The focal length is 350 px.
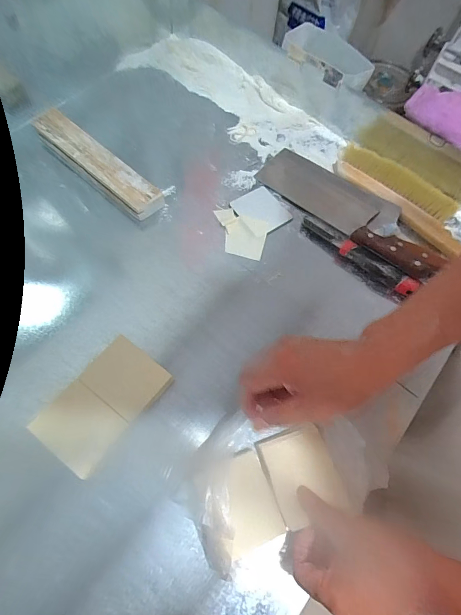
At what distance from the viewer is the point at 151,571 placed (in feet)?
1.24

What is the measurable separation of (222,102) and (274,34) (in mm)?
1372

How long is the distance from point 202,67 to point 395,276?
57.3cm

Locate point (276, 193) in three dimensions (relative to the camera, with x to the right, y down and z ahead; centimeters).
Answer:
(8.0, -19.9, 61.2)

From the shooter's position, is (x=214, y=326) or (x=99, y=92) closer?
(x=214, y=326)

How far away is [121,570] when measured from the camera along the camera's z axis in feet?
1.24

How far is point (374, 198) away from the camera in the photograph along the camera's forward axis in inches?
23.56

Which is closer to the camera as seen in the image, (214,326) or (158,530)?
(158,530)

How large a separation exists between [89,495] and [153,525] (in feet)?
0.26

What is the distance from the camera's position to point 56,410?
416 millimetres

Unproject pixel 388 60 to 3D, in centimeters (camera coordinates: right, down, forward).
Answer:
(87.7, -137.3, 194.9)

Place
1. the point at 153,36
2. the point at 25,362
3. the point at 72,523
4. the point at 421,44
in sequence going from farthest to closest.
the point at 421,44
the point at 153,36
the point at 25,362
the point at 72,523

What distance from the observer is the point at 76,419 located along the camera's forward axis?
415 mm

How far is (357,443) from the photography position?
414 mm

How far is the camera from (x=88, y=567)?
0.38m

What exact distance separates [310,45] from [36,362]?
72.8cm

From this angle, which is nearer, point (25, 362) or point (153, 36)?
point (25, 362)

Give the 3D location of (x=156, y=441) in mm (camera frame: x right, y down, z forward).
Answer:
(-89, 163, 424)

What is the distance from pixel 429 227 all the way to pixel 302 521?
492mm

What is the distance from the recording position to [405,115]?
1.942 ft

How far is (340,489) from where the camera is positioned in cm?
39.8

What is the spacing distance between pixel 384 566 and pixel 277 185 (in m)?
0.55

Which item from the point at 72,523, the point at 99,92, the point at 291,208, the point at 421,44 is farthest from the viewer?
the point at 421,44
